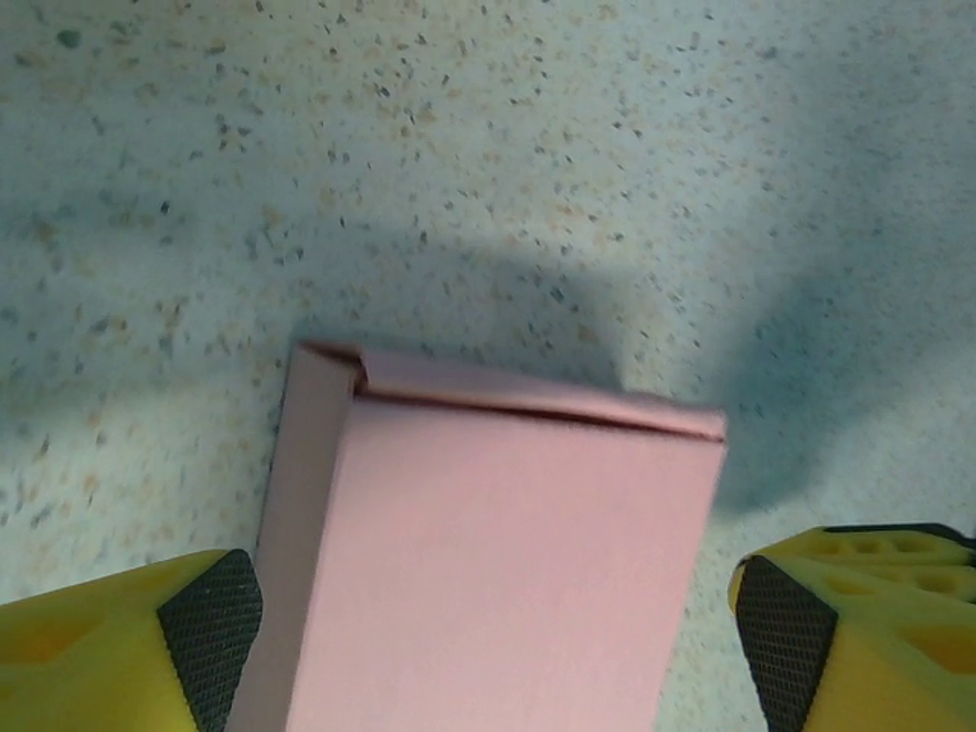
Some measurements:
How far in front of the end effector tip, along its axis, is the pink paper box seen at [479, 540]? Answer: 2.2 cm in the pointing direction.
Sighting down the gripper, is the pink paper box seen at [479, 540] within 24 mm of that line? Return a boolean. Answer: true
